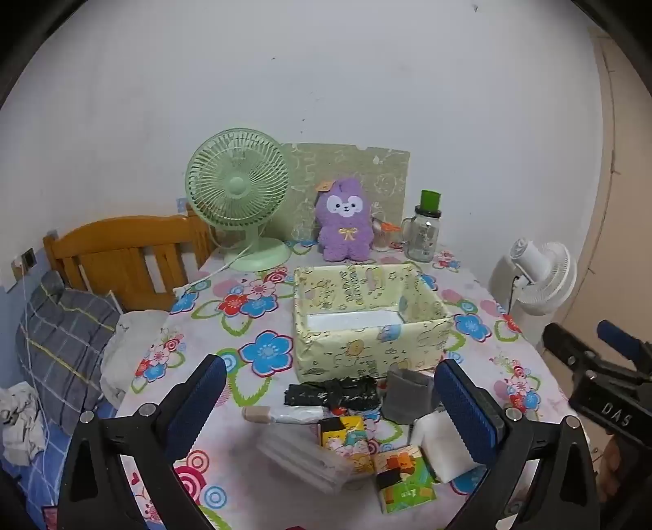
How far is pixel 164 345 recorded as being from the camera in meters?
0.349

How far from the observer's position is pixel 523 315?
3.323ft

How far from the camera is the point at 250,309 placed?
453mm

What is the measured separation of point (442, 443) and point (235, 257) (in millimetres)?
565

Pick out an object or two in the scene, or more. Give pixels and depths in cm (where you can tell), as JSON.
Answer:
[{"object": "black cloth", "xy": [332, 391], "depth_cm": 27.1}, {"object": "green lid", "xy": [430, 200], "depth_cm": 56.7}, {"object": "grey cloth", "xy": [406, 394], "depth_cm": 25.4}, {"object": "clear plastic packet", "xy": [302, 457]}, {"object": "open yellow cartoon-print box", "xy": [367, 326]}, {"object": "green desk fan", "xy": [238, 196], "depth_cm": 43.6}]

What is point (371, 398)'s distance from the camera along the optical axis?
270 millimetres

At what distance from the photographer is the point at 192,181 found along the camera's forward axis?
1.355 feet

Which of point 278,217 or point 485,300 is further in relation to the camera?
point 278,217

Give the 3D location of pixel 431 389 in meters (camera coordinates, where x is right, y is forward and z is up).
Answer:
(0.116, 0.248, -0.117)

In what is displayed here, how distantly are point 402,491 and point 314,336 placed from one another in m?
0.189

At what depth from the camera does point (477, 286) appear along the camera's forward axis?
0.549 metres

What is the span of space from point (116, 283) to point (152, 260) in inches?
8.97

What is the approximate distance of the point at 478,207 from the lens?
0.707 metres

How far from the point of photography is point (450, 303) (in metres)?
0.483

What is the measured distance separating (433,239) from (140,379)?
70.1cm

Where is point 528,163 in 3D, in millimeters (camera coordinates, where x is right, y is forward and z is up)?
(730, 615, 446)

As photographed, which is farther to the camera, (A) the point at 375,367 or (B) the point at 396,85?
(B) the point at 396,85

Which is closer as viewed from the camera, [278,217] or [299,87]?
[299,87]
